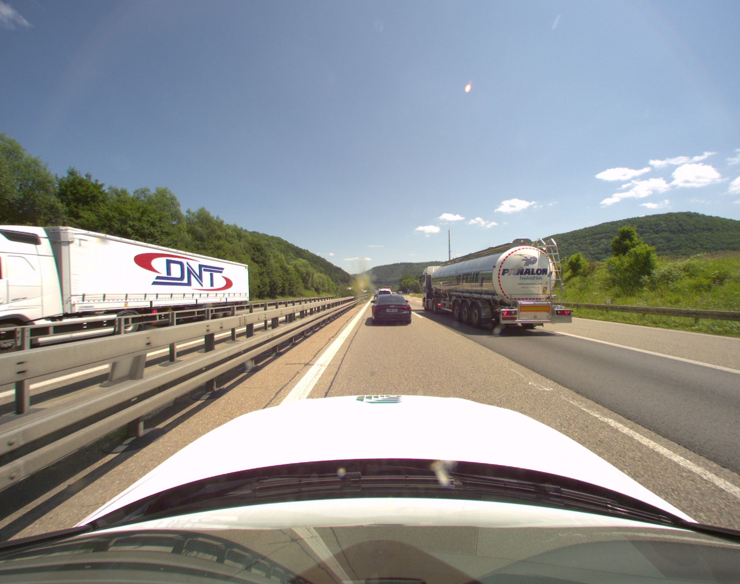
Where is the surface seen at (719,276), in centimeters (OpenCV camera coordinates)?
(1690, -66, 1358)

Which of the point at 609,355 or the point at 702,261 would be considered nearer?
the point at 609,355

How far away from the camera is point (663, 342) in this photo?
786 centimetres

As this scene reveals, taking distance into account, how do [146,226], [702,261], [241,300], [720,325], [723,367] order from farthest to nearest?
[146,226]
[241,300]
[702,261]
[720,325]
[723,367]

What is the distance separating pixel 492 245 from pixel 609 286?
1184 centimetres

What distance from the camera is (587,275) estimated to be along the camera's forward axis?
78.1ft

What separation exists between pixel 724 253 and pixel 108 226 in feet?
157

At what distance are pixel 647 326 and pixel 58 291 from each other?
21985 millimetres

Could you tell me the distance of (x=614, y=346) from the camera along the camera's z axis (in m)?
7.32

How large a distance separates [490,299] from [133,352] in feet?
37.3

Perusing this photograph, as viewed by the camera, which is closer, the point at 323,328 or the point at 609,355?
the point at 609,355

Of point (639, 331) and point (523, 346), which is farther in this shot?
point (639, 331)

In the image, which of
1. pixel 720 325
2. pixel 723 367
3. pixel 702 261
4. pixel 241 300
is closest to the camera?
pixel 723 367

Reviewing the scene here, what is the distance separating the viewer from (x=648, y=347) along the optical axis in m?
7.20

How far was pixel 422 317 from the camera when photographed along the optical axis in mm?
16480

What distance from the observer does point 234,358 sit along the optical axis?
4193 millimetres

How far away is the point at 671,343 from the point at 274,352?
1085 centimetres

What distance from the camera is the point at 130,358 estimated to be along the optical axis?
290cm

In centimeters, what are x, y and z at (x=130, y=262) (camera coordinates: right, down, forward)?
(-1059, -121, 1200)

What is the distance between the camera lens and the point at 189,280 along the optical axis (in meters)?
15.9

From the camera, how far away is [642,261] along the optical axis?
1783 cm

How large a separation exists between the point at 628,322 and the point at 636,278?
7.58 metres

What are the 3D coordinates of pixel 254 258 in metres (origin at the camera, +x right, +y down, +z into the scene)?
(-24.77, -6.45, 56.86)
